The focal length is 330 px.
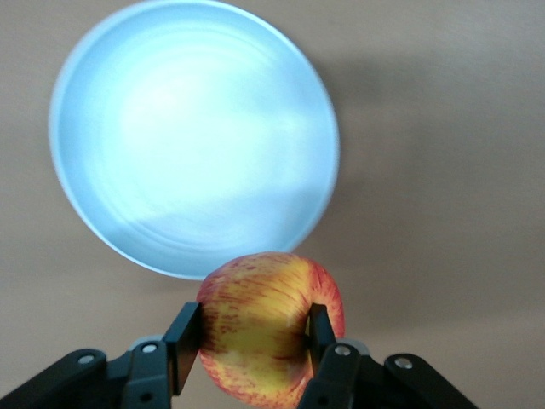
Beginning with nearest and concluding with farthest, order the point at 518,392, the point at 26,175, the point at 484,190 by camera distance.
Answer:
the point at 26,175, the point at 484,190, the point at 518,392

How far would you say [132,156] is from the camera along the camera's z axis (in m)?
0.25

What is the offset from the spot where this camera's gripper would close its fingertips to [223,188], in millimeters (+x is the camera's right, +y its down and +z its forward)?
(-31, -78, 98)

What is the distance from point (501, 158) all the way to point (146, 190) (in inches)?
11.47

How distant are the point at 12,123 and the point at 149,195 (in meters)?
0.11

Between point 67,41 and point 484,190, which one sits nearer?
point 67,41

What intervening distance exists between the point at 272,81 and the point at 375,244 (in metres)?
0.16

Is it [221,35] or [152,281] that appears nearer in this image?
[221,35]

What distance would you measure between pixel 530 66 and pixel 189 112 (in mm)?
259

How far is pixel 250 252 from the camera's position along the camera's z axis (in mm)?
273

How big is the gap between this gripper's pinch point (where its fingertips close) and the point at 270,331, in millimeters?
36

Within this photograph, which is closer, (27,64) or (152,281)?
(27,64)

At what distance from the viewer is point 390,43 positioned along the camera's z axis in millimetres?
238

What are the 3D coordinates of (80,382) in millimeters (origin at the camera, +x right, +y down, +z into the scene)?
(-58, 52, 97)

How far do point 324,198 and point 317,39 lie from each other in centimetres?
11.5

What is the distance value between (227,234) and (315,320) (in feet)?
0.48

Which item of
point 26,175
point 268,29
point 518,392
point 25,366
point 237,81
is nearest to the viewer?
point 268,29

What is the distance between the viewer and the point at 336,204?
0.28 metres

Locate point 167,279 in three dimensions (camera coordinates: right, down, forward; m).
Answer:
(-0.097, 0.064, 0.296)

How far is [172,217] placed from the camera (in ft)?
0.88

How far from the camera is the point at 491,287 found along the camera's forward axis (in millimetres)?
316

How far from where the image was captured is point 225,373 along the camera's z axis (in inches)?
5.29

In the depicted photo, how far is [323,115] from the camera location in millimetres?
234

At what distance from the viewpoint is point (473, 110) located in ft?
0.84

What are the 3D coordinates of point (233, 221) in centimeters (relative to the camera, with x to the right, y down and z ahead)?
(-3.4, 1.1, 27.1)

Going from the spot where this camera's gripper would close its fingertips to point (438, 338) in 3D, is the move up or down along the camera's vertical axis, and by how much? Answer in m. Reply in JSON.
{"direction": "down", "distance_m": 0.071}

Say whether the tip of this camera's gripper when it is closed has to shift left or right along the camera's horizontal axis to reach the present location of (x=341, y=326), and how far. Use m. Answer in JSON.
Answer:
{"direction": "right", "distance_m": 0.041}
